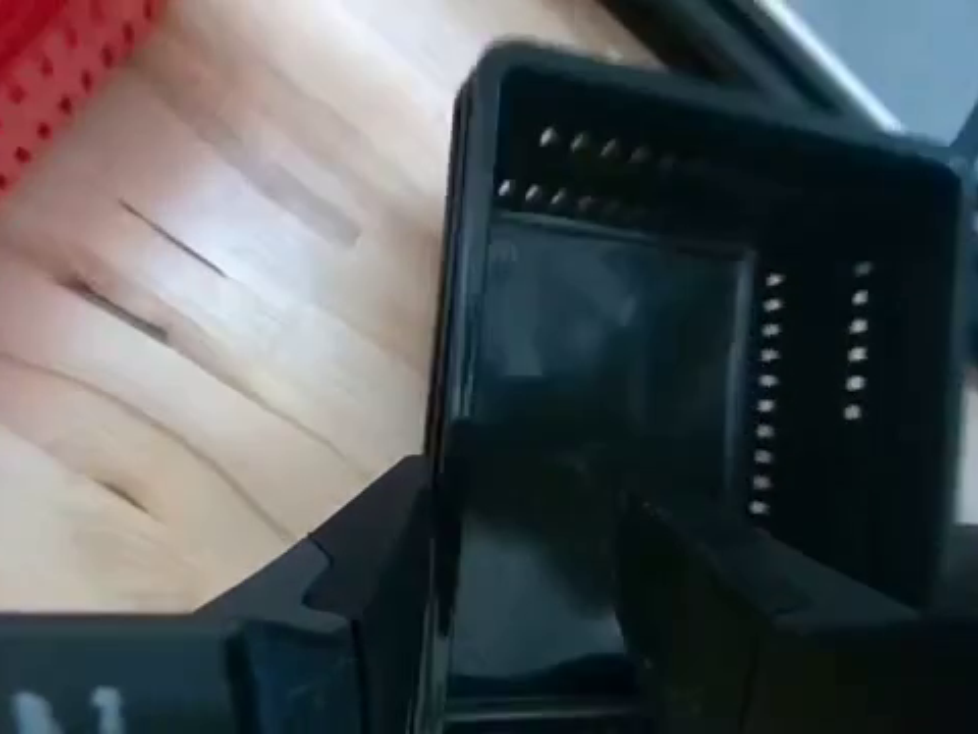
The black basket at pixel (712, 306), relative to the gripper: left side or right side?
=> From what I can see, right.
To point directly at the black basket at pixel (712, 306), which way does the arm need to shift in the wrist camera view, upward or downward?
=> Go up to aim at the black basket at pixel (712, 306).
What forward advance puts the fingertips level with the black basket at pixel (712, 306)? Give it in cm.
=> The black basket at pixel (712, 306) is 6.5 cm ahead.
